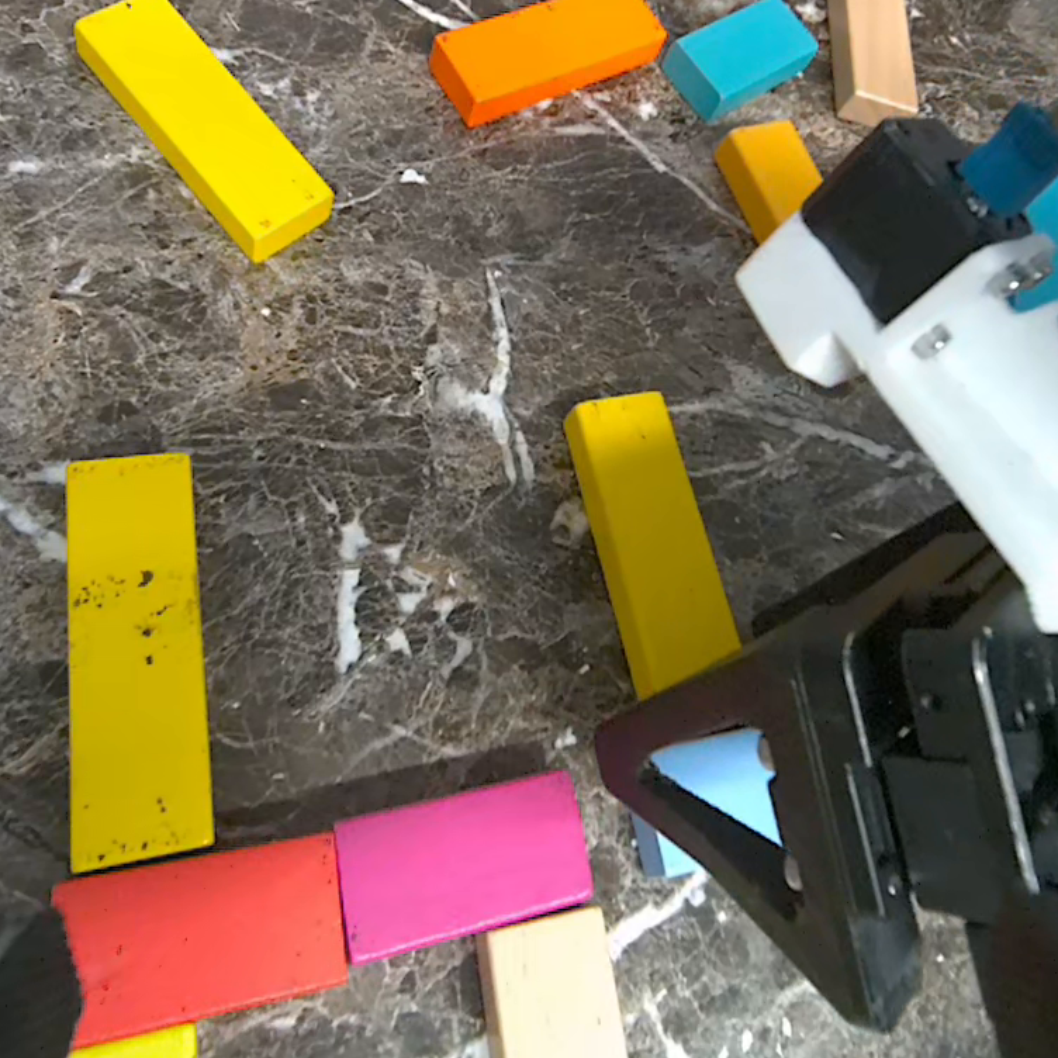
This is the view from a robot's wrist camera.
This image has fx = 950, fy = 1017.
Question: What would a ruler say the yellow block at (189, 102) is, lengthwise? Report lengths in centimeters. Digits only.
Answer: 9.4

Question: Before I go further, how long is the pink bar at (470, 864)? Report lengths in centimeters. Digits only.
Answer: 5.9

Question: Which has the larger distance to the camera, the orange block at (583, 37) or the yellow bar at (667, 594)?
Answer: orange block

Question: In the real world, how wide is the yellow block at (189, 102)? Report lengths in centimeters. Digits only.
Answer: 3.2

